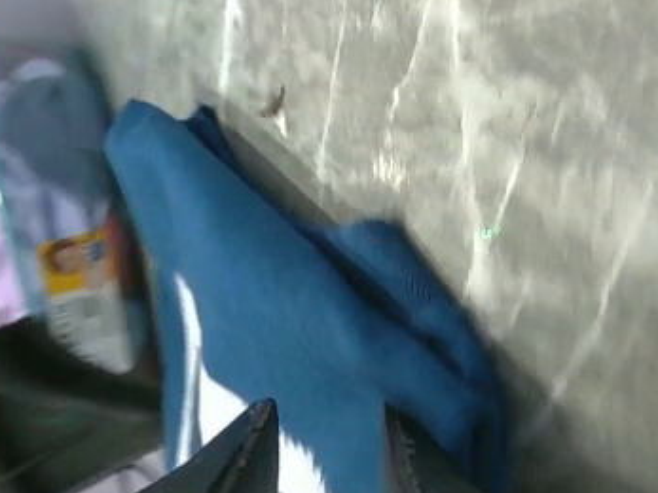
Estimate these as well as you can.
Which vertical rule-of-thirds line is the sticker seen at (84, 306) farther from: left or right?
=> right
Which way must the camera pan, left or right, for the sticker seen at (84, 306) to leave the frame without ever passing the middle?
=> right
